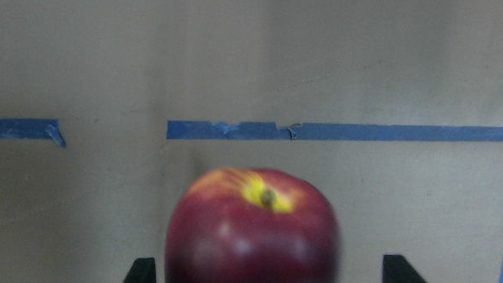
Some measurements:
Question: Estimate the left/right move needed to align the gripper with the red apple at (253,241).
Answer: left by 0.4cm

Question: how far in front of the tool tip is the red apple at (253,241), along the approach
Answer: 3.1cm

